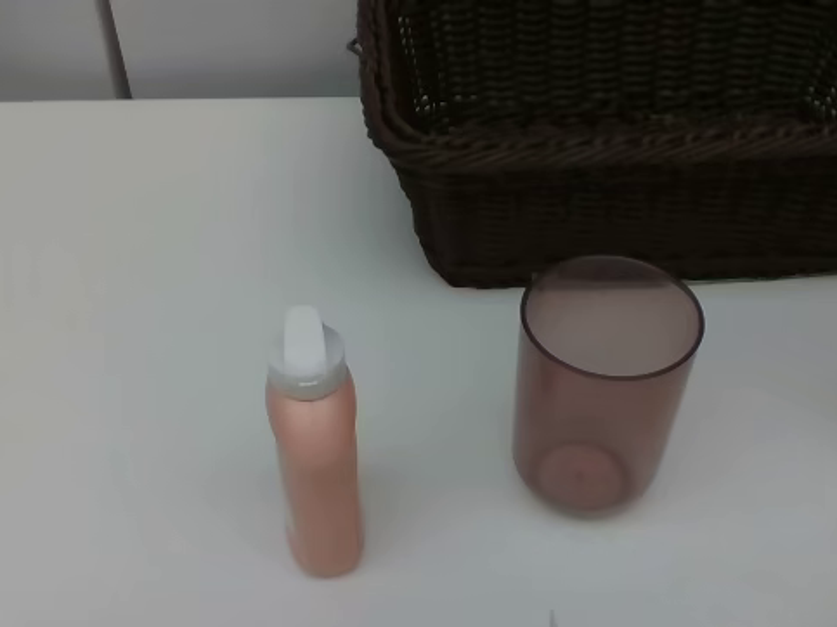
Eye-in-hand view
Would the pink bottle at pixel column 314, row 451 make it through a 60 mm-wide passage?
yes
